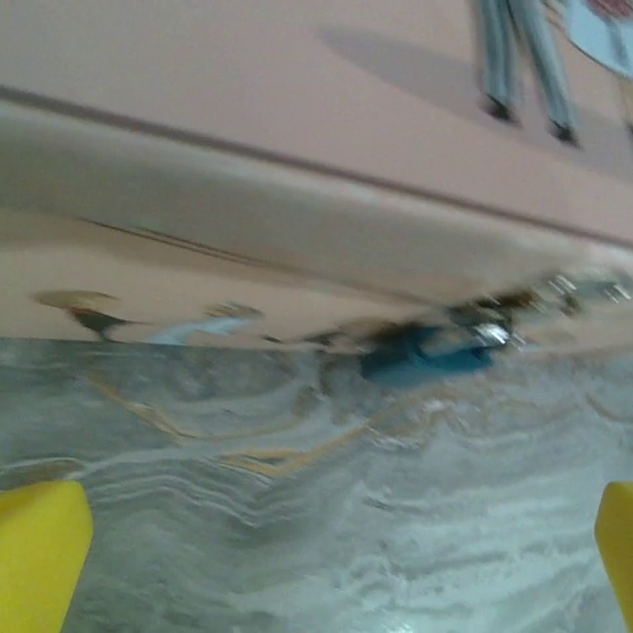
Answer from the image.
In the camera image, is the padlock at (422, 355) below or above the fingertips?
above

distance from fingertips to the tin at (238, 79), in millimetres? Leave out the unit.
72

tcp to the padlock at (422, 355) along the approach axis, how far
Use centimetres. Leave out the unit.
4

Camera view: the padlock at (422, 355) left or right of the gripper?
right

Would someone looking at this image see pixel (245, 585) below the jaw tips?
yes

